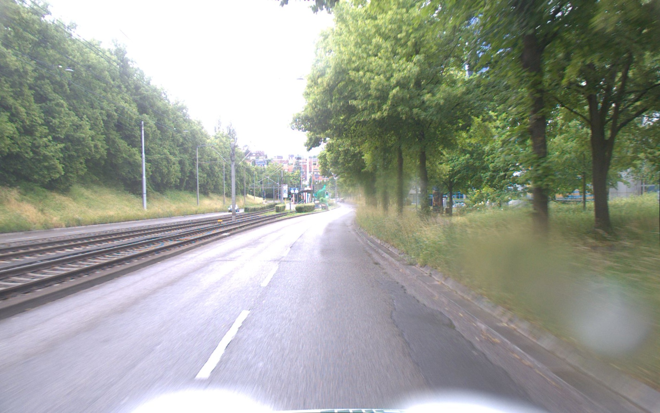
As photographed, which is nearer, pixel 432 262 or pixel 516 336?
pixel 516 336

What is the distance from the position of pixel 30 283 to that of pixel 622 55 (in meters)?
12.0

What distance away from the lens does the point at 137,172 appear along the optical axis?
213ft

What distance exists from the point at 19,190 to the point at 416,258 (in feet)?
131

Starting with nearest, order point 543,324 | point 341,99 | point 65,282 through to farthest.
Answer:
1. point 543,324
2. point 65,282
3. point 341,99

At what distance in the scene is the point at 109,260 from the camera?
16488mm

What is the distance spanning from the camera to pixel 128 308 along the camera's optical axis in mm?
8324

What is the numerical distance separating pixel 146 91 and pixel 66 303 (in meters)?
71.9

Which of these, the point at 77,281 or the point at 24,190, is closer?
the point at 77,281

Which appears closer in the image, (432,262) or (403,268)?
(432,262)

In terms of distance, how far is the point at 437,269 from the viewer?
38.7 feet

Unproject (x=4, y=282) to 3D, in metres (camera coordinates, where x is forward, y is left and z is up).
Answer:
(11.56, 6.89, -1.57)

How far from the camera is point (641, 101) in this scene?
18463 millimetres

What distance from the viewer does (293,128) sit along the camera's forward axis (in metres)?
19.0

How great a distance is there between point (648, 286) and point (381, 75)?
12.5 metres

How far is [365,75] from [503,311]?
1121 centimetres

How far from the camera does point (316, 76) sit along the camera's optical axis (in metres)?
18.6

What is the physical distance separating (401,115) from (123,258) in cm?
951

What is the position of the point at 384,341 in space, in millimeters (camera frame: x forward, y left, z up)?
(6512, -578, -1545)

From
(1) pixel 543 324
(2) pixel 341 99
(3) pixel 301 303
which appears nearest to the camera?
(1) pixel 543 324

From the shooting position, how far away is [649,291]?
5.44m

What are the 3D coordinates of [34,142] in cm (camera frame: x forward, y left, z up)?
(4290, 2328, 445)

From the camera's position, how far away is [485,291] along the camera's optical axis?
8563 millimetres
